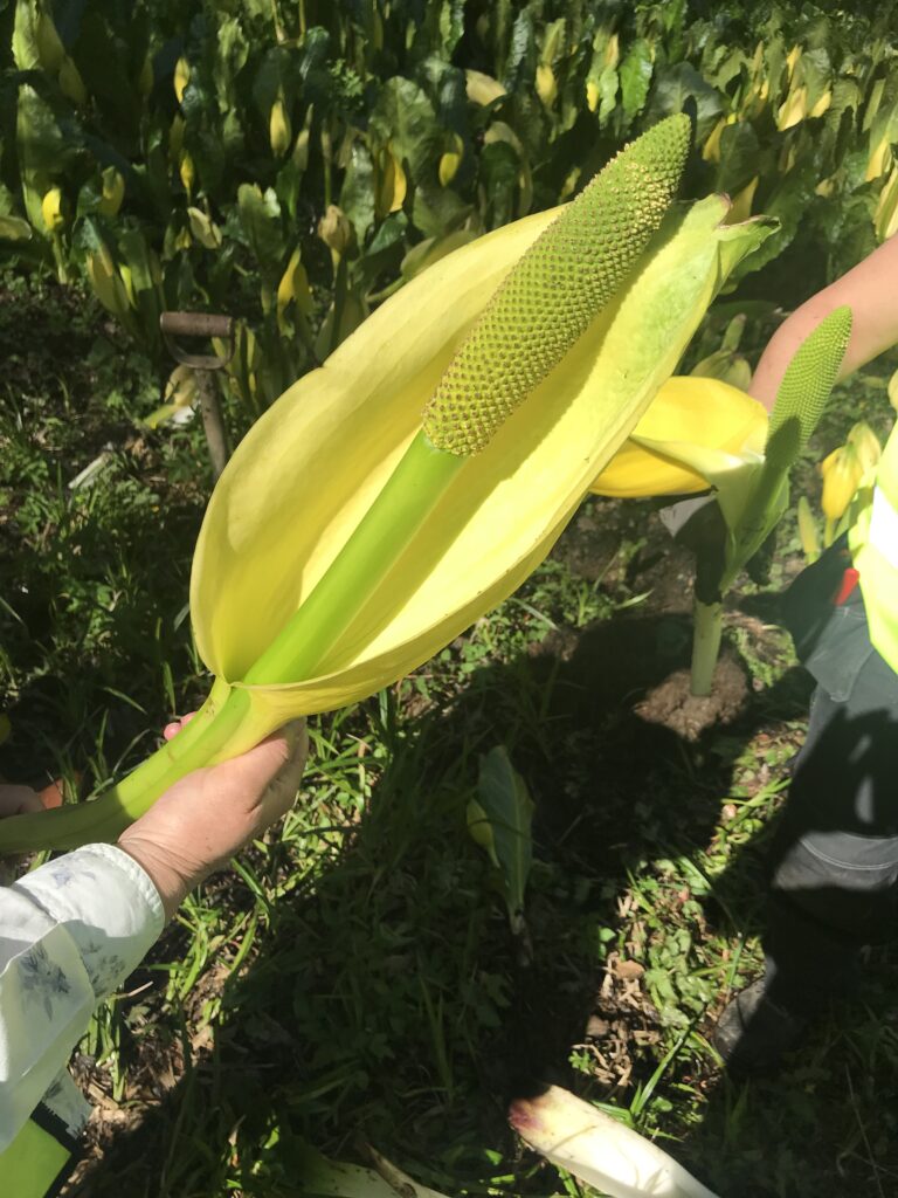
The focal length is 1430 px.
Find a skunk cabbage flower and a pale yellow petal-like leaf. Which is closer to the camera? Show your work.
Skunk cabbage flower: at (682, 425), depth ≈ 122.5 cm
Pale yellow petal-like leaf: at (484, 498), depth ≈ 90.8 cm
Comparison: 90.8 < 122.5
Answer: pale yellow petal-like leaf
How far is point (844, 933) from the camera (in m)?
1.23
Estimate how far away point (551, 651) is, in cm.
165.2
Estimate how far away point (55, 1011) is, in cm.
85.3
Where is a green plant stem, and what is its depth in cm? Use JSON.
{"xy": [359, 564], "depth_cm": 85.0}
